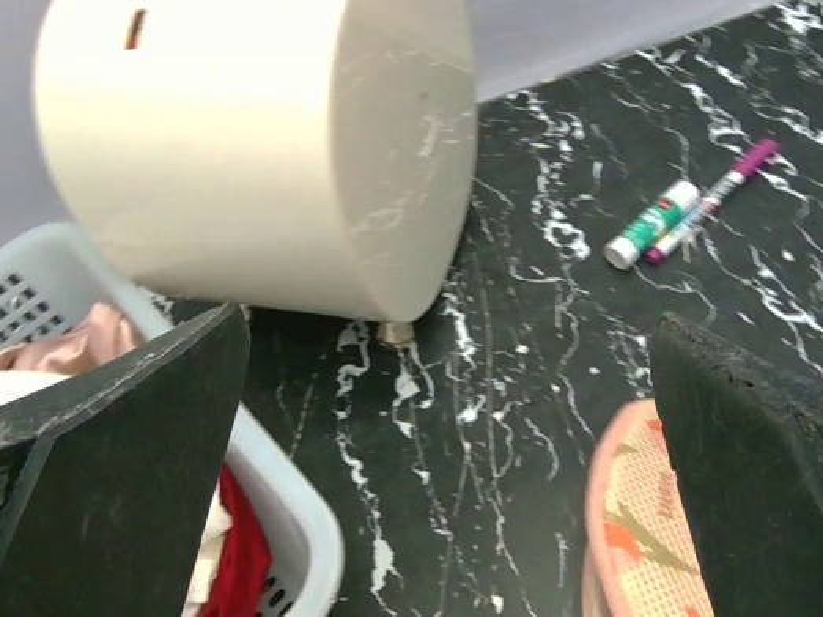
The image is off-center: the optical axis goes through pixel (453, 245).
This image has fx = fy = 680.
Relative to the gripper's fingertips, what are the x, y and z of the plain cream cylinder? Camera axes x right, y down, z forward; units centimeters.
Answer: -8.6, -8.4, 15.2
